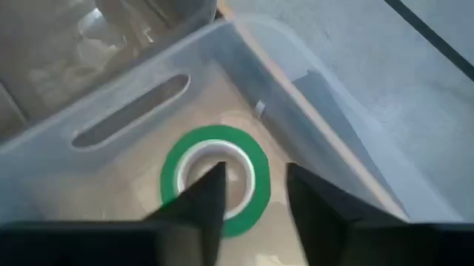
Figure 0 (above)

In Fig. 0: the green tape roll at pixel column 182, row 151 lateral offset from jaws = Left by 40 mm.
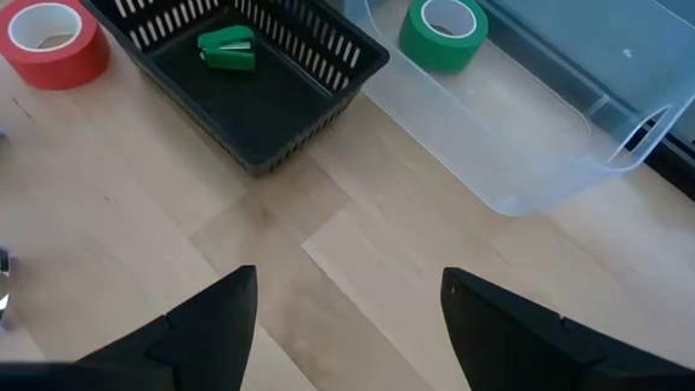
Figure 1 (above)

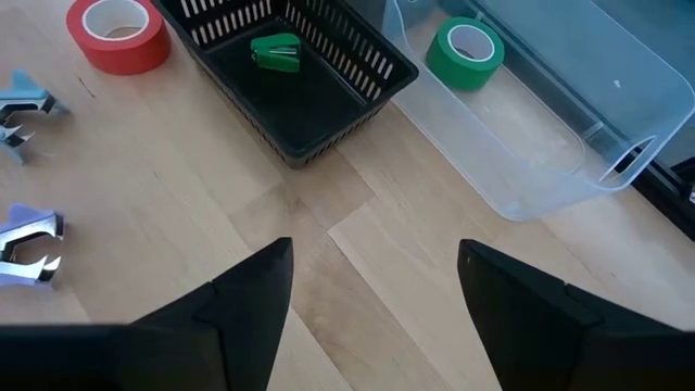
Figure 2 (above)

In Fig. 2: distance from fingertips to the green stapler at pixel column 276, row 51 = 223 mm.
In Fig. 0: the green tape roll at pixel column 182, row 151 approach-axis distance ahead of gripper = 24 mm.
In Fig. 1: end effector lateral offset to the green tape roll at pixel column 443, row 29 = Right by 87 mm.
